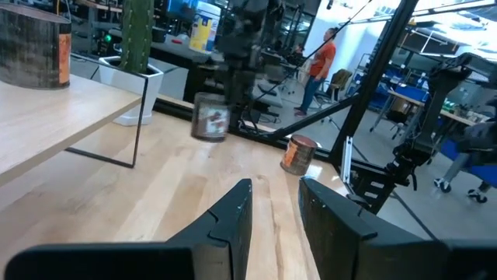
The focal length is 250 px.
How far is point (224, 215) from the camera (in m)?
0.07
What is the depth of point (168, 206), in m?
0.42
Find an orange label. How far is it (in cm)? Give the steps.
Pixel: (64, 37)
Edges: (64, 34), (64, 82)
Span in pixels = 82 - 34 = 48 px
True span ≈ 6.5 cm
Distance = focal length × true span / span in pixels = 250 × 6.5 / 48 = 33.9 cm
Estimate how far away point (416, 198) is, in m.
3.03
